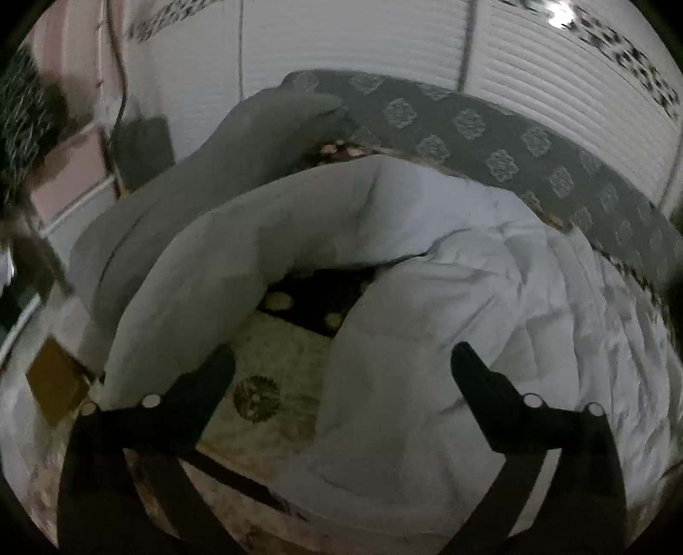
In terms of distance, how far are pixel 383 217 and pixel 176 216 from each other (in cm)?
28.8

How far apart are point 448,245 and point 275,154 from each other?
0.331 m

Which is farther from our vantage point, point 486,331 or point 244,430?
point 486,331

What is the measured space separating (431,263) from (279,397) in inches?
8.46

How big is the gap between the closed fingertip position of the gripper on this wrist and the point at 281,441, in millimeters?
142

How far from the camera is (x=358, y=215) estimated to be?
0.959ft

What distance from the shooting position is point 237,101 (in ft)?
3.329

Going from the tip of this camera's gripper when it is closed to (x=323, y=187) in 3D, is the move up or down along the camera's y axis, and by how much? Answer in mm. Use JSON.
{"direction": "up", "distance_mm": 126}

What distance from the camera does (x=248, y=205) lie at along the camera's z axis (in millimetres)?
232

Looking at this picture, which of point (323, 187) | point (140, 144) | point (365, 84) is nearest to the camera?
point (323, 187)

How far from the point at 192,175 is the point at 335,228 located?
0.302m

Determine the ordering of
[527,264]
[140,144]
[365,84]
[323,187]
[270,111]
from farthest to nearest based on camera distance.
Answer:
1. [140,144]
2. [365,84]
3. [270,111]
4. [527,264]
5. [323,187]

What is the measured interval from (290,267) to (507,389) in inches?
10.37

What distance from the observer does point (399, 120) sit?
58.2 cm

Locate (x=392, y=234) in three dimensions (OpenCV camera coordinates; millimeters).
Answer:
(60, -46, 297)

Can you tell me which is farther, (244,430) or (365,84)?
(365,84)

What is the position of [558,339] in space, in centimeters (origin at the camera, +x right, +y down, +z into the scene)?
(25.8, 7.7, 22.6)

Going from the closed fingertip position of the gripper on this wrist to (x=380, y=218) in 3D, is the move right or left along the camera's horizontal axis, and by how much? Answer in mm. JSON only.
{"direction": "right", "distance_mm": 46}

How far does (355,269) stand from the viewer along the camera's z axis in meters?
0.316

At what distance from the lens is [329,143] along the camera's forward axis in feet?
1.836

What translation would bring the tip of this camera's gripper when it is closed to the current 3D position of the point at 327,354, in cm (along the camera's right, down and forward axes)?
(-1.3, 4.8, 13.6)

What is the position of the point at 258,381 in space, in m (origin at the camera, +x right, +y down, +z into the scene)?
(-0.080, 0.105, 0.236)

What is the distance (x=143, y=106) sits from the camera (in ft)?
3.948

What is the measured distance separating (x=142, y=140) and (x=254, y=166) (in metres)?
1.450

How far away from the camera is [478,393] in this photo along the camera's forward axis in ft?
0.254

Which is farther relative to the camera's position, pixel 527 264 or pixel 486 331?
pixel 527 264

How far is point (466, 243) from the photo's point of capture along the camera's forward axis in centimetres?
32.5
